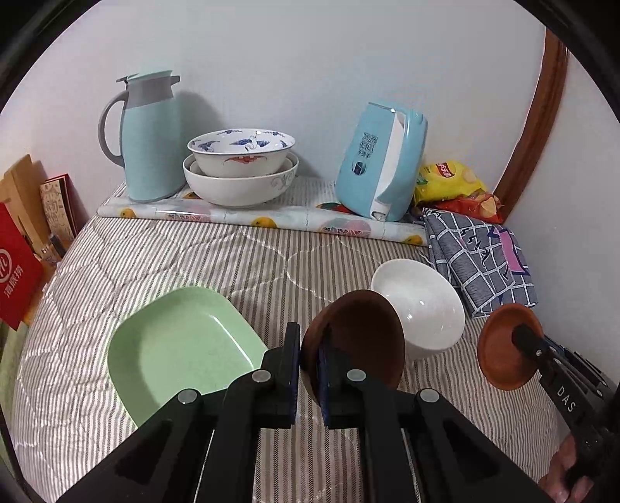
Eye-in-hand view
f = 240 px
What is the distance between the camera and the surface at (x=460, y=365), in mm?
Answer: 248 mm
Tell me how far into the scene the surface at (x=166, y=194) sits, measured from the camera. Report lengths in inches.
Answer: 14.5 in
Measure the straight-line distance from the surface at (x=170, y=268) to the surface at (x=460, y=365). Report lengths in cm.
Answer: 40.9 cm
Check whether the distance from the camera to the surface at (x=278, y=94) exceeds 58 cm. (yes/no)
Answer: No
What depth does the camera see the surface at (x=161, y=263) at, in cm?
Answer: 28.5 cm
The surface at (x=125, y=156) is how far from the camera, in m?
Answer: 0.287 m
